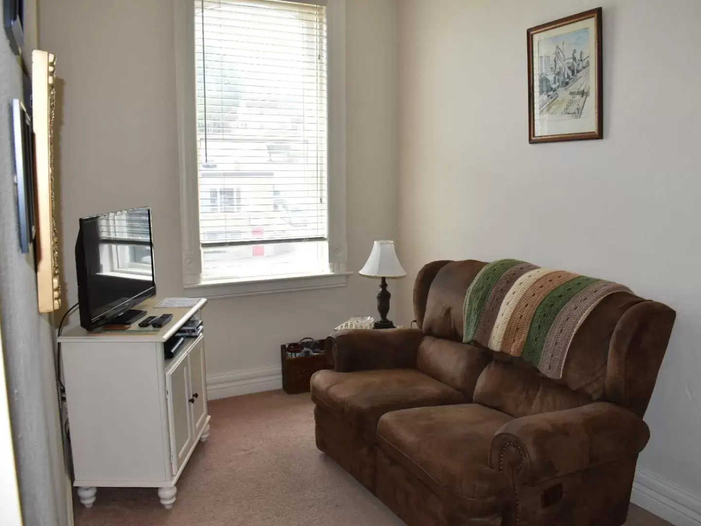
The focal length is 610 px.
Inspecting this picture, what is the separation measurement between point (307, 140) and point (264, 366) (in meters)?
1.56

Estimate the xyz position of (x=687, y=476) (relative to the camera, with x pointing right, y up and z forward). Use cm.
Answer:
(139, -88, 248)

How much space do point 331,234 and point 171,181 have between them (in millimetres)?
1121

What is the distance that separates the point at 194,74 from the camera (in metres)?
3.67

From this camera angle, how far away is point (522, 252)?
10.7ft

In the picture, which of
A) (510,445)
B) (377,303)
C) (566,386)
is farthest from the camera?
(377,303)

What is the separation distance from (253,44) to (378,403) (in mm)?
2424

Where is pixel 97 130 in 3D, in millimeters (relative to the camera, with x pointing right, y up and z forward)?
(-1446, 758, 3502)

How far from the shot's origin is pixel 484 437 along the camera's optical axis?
2.29 m

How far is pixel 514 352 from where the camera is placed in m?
2.62

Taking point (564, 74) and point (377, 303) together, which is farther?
point (377, 303)

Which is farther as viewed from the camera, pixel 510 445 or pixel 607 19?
pixel 607 19

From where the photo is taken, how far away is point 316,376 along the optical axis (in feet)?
10.3

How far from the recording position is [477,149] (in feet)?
11.7

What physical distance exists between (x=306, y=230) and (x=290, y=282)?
374mm

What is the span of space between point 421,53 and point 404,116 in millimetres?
449

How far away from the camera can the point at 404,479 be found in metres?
2.43

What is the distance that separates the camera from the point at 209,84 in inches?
148

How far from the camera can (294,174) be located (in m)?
4.09

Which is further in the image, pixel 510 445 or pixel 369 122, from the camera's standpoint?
pixel 369 122

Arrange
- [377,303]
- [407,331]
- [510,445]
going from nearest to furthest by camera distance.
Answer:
[510,445] < [407,331] < [377,303]

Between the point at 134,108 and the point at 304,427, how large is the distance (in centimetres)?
210

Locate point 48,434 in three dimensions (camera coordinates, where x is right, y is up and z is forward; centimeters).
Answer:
(-52, -29, 105)
